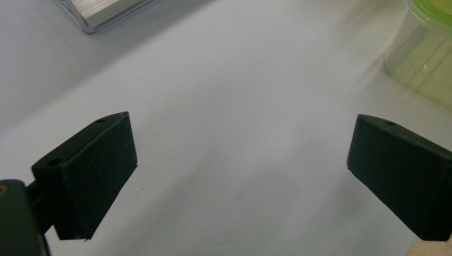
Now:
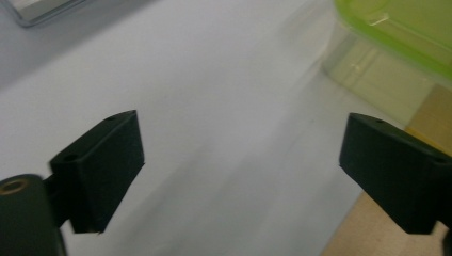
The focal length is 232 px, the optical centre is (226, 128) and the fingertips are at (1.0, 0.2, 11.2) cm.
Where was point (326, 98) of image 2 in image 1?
[390, 100]
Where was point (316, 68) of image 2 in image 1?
[376, 69]
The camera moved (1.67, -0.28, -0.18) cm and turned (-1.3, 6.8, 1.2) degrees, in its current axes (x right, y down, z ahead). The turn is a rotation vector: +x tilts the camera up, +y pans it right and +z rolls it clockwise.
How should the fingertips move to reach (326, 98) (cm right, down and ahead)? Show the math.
In image 1: (390, 100)
Lens distortion: small
Corrected for the turn = (390, 100) rotated by (1.3, -6.8, -1.2) degrees = (352, 94)
Parallax in x = 352 - 326 = 26 px
Pixels from centre = 352 - 226 = 126 px
Depth = (focal length · move right - pixels from centre · move ahead) / parallax = (232 · 1.67 - 126 · (-0.18)) / 26 = (387.44 - (-22.68)) / 26 = 410.12 / 26 = 15.8 cm
Right of the camera = (x - centre x) · depth / focal length = (326 - 226) · 15.8 / 232 = 6.8 cm
Down from the camera = (y - centre y) · depth / focal length = (98 - 128) · 15.8 / 232 = -2.0 cm
Offset = (right, down, depth) - fingertips = (6.8, -2.0, 15.8) - (1.0, 0.2, 11.2) = (5.8, -2.2, 4.6) cm
Between the fingers? no
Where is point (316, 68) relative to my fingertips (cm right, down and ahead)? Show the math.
In image 1: (376, 69)
Lens distortion: small
Corrected for the turn = (376, 69) rotated by (1.3, -6.8, -1.2) degrees = (339, 65)
Parallax in x = 339 - 316 = 23 px
Pixels from centre = 339 - 226 = 113 px
Depth = (focal length · move right - pixels from centre · move ahead) / parallax = (232 · 1.67 - 113 · (-0.18)) / 23 = (387.44 - (-20.34)) / 23 = 407.78 / 23 = 17.7 cm
Right of the camera = (x - centre x) · depth / focal length = (316 - 226) · 17.7 / 232 = 6.9 cm
Down from the camera = (y - centre y) · depth / focal length = (68 - 128) · 17.7 / 232 = -4.6 cm
Offset = (right, down, depth) - fingertips = (6.9, -4.6, 17.7) - (1.0, 0.2, 11.2) = (5.9, -4.8, 6.5) cm
Between the fingers? no
